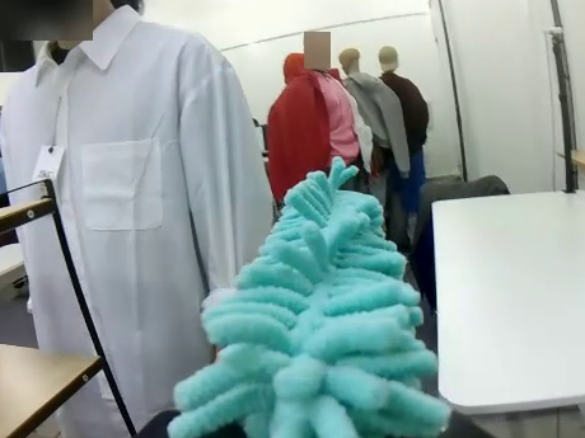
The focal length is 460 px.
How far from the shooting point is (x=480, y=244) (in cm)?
108.1

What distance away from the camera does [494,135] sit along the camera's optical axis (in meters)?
3.266

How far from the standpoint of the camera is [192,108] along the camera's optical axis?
0.646 m

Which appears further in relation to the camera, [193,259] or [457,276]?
[457,276]

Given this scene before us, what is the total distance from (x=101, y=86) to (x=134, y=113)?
78mm

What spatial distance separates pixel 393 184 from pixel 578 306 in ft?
8.946

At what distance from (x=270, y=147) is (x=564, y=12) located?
2.662m

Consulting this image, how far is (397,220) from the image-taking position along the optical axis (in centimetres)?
340.4

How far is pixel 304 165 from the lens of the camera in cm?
226.7

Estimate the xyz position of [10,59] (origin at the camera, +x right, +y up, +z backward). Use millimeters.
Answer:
(-4575, 2639, -6133)

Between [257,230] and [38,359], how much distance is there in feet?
1.249

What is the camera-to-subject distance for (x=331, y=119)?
2.299m

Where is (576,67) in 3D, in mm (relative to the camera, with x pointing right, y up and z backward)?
(2225, 1216, -2977)

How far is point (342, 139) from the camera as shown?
2.338 metres

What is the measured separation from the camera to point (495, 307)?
2.468ft

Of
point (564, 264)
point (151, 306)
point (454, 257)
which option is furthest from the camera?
point (454, 257)

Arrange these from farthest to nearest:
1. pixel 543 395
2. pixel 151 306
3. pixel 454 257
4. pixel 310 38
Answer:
pixel 310 38
pixel 454 257
pixel 151 306
pixel 543 395

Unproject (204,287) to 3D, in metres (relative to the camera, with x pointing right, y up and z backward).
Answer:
(-0.143, -0.110, -0.722)

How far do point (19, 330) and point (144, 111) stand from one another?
3.284 metres

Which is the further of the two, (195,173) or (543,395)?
(195,173)

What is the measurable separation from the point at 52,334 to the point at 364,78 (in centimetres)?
283.2

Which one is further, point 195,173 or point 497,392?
point 195,173

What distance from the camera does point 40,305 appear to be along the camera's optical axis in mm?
719
